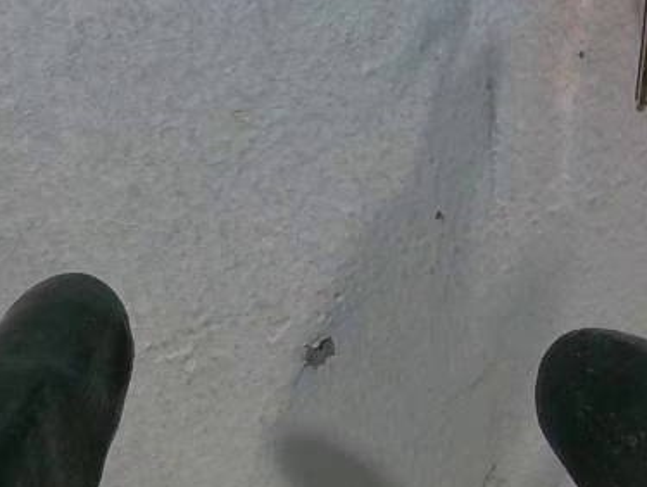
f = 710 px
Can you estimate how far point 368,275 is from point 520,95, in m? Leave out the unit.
0.056
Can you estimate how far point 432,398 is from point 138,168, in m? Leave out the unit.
0.106
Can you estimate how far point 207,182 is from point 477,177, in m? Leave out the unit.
0.069
